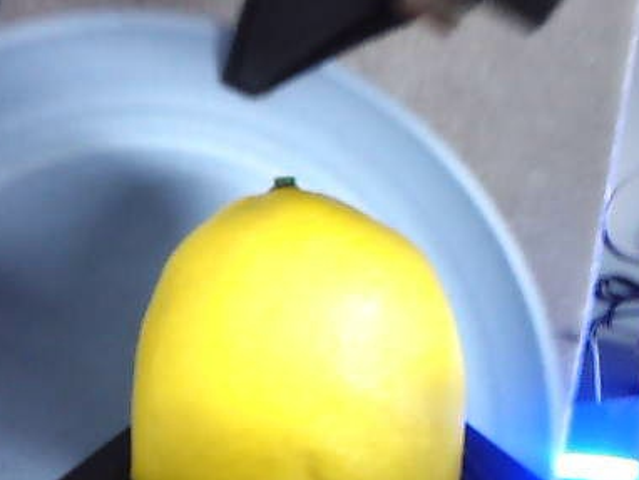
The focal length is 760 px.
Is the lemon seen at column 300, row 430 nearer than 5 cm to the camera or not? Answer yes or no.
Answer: no
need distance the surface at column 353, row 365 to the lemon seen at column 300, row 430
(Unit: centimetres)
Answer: 1.1
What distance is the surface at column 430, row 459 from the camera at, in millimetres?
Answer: 104
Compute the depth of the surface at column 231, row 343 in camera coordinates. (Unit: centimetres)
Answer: 9.9
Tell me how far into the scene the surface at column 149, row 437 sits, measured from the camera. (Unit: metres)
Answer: 0.106
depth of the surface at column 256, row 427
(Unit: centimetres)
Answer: 9.7
